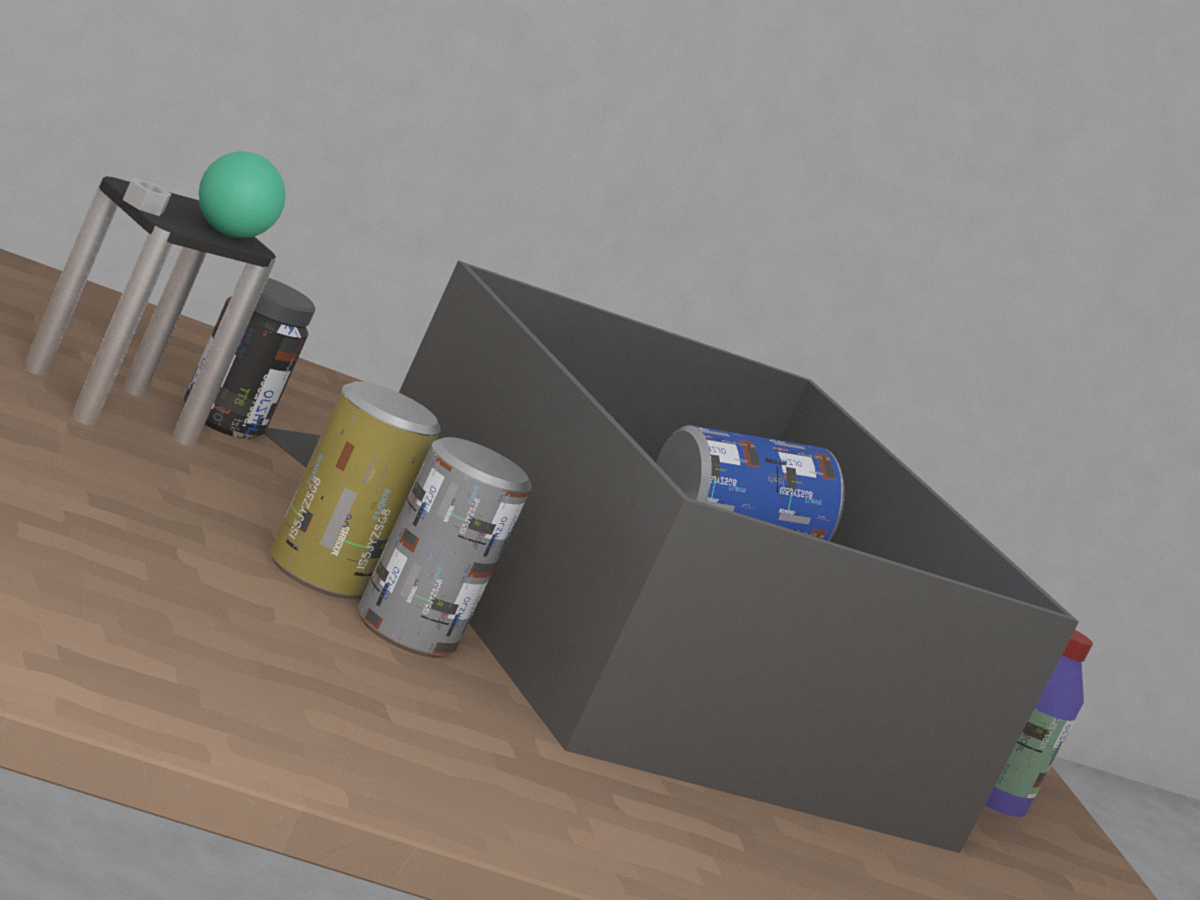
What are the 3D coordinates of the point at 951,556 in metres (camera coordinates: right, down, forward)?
(0.233, 0.071, 2.207)

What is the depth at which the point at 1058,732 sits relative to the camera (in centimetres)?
223.5

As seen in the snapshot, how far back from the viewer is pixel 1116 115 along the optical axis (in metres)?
5.136

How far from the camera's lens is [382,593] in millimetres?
2020

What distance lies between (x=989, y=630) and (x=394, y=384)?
291.1cm

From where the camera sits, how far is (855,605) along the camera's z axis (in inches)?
79.35

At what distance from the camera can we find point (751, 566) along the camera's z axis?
77.78 inches

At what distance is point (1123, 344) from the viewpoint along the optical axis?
17.396 ft

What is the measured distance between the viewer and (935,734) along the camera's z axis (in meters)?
2.078

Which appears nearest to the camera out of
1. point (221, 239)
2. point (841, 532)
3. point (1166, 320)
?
point (221, 239)

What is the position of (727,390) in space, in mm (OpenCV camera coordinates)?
(91, -43, 2392)

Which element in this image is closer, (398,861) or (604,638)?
(398,861)

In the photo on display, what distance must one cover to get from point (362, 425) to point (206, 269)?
9.072 feet

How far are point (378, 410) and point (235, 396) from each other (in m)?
0.265

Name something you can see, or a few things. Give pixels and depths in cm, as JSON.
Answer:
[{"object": "nut", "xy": [147, 196], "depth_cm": 214.3}]

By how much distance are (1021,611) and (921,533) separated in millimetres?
190

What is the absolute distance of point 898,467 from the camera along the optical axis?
228.7cm

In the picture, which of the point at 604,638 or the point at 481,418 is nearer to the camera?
the point at 604,638
